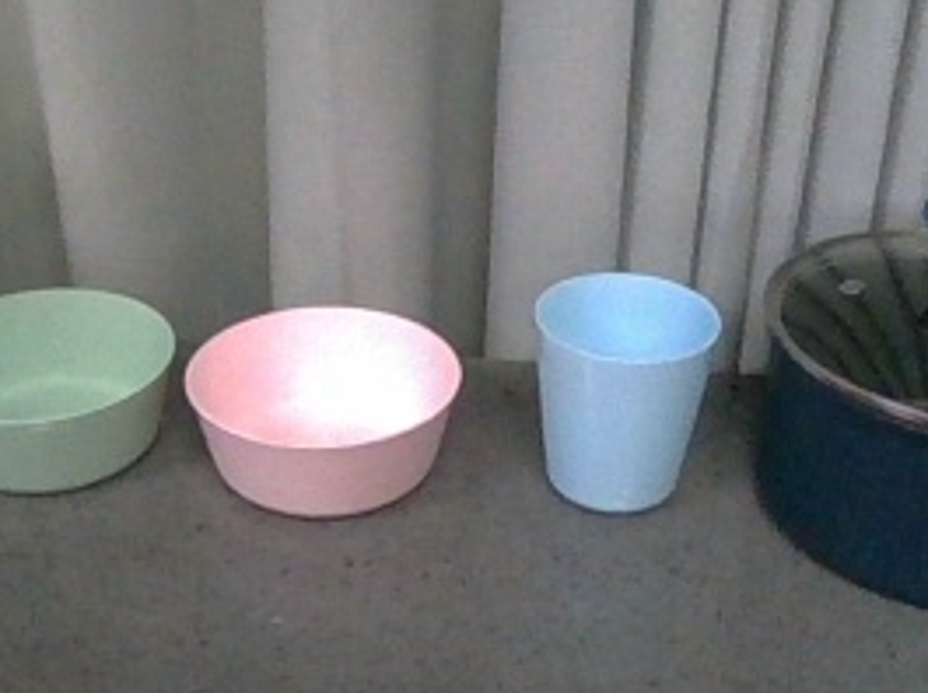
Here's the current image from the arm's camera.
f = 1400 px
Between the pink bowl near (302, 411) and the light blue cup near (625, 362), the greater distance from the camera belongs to the pink bowl.
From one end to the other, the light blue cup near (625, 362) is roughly 10.1 centimetres.
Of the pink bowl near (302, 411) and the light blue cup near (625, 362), the pink bowl is less tall.
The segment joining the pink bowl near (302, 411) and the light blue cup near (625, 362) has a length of 16.8 centimetres.
